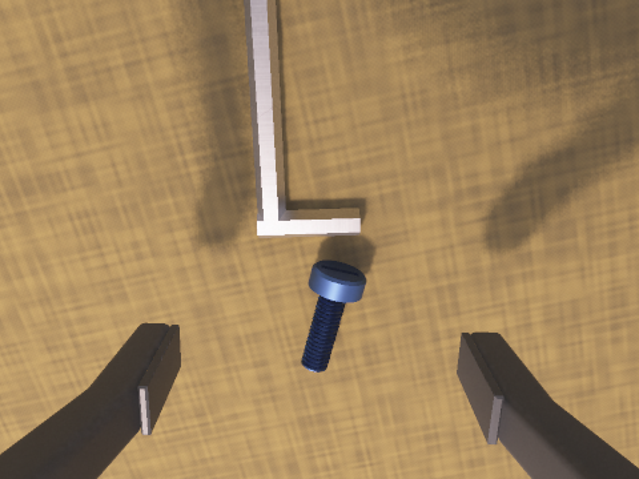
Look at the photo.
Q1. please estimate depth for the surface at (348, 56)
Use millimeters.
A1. approx. 142 mm

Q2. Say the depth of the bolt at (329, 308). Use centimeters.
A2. approx. 15.3 cm

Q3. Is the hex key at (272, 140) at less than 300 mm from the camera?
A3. yes

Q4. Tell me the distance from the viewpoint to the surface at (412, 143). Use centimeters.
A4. approx. 15.0 cm

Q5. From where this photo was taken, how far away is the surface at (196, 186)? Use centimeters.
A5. approx. 15.3 cm

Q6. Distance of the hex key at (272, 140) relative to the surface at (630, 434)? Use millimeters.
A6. approx. 145 mm

